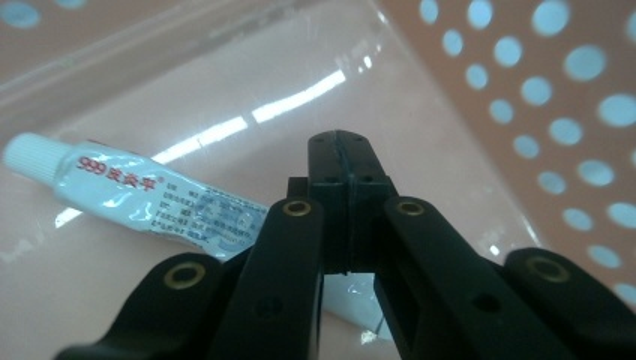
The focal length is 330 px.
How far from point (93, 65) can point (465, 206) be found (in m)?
0.152

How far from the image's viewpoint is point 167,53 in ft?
0.411

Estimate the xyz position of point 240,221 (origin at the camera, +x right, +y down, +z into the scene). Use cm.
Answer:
(-2.3, 1.2, 9.8)

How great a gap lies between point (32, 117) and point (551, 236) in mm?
198

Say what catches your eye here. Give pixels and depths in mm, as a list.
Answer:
- white tube (150, 194): 101 mm
- basket floor (420, 128): 132 mm

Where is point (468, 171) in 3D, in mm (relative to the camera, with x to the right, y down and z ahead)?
(61, -4, 131)

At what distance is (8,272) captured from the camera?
10.7 centimetres

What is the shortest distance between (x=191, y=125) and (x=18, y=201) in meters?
0.063

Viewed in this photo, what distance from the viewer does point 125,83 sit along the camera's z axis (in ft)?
0.400

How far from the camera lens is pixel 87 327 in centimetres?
10.8

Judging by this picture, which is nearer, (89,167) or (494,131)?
(89,167)

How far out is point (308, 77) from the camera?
0.131m

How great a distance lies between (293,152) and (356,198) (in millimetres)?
50

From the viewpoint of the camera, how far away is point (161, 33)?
0.125 metres

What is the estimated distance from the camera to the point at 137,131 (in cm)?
12.0

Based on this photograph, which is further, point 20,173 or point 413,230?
point 20,173

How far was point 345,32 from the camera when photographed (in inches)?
5.32

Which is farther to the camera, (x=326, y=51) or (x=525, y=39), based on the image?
(x=326, y=51)
